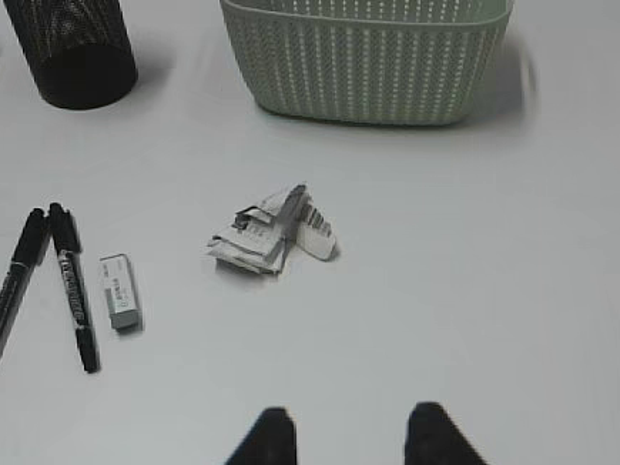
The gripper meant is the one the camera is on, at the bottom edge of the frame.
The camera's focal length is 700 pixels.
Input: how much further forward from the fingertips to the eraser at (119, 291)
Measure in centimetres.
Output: 27.6
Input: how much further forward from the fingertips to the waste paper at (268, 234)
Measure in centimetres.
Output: 30.9
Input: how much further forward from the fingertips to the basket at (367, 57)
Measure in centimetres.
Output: 39.0
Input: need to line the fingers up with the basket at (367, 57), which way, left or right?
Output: right
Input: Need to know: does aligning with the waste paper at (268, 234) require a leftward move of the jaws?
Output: Yes
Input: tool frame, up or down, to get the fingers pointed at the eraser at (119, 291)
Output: down
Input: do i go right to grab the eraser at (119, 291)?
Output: No
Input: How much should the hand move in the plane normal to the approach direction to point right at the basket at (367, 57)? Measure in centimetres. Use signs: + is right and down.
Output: [1.5, -3.7]
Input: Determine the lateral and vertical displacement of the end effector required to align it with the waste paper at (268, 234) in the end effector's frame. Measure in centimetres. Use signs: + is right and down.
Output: [-4.7, 5.7]
